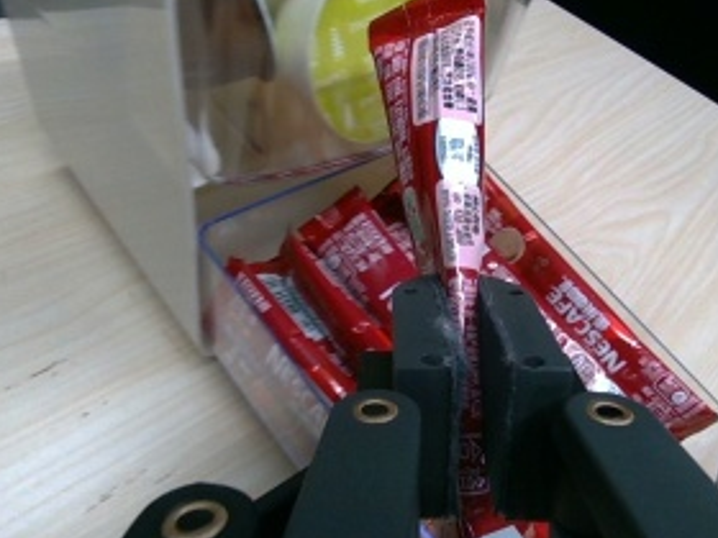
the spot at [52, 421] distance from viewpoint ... 21.2 cm
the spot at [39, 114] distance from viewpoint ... 27.1 cm
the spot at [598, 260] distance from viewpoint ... 32.6 cm
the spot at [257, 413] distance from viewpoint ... 22.6 cm
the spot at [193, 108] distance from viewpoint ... 14.0 cm
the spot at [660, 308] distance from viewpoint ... 30.9 cm
